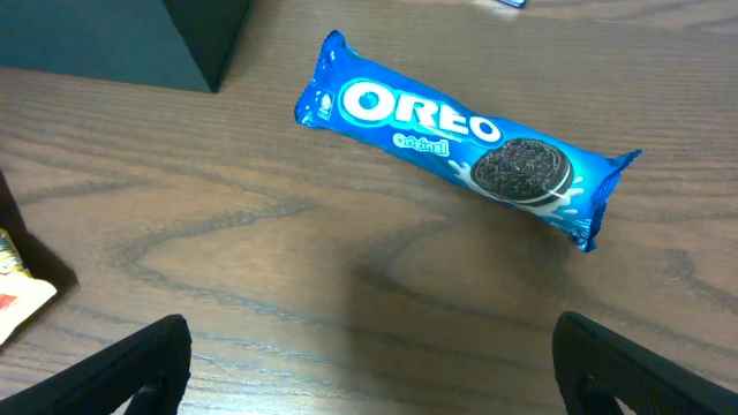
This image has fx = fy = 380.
Input: Looking at the image, how far left or right of the fingertips is the yellow packet seen at 27,292 in millimeters? Positive means right.
Output: -170
Input: how much do we shift the wrist sideways to center the fingers on the blue Oreo pack seen at 532,172
Give it in millimeters. Count right as positive.
Output: 82
Input: How far ahead, along the approach direction, is the yellow packet seen at 27,292 from the gripper fingers in millimeters?
Output: 78
Input: Would a 80 millimeters advance of the TCP along its approach vector fall short of the blue Oreo pack seen at 532,172? Return a boolean.
Output: True
